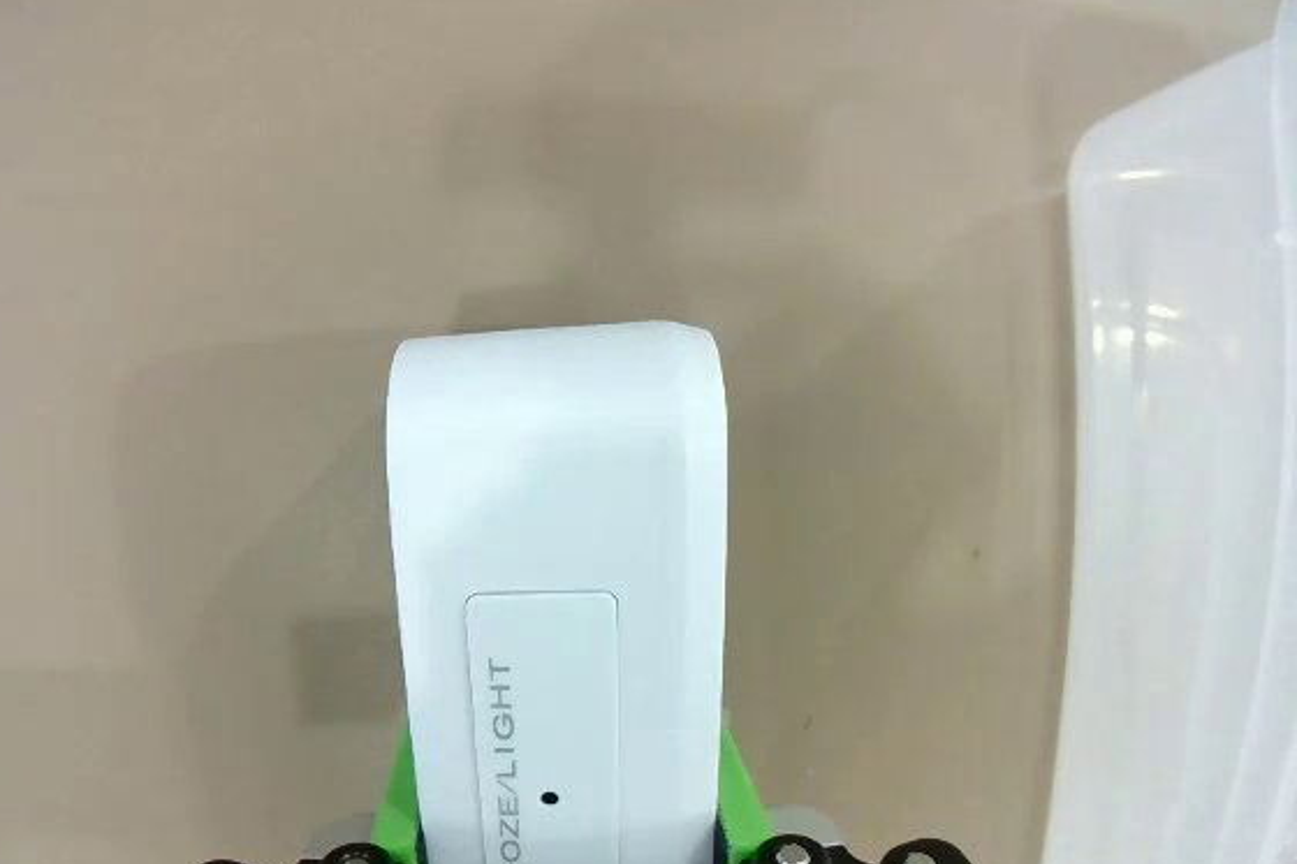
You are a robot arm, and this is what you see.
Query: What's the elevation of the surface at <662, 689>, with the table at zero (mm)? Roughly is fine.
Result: Approx. 82 mm
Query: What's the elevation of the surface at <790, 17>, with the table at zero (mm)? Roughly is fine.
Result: Approx. 0 mm
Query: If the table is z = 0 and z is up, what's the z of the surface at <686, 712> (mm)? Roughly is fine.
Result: Approx. 82 mm
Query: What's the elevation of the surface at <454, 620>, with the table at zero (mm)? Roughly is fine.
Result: Approx. 80 mm
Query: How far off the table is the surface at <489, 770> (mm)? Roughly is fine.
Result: Approx. 81 mm
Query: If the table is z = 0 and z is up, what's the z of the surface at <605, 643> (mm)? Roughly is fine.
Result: Approx. 81 mm
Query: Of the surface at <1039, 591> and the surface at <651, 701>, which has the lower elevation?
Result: The surface at <1039, 591>
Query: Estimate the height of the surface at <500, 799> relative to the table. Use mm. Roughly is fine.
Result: Approx. 81 mm
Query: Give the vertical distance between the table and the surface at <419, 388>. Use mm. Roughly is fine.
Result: Approx. 77 mm
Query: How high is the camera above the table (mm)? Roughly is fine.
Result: Approx. 182 mm
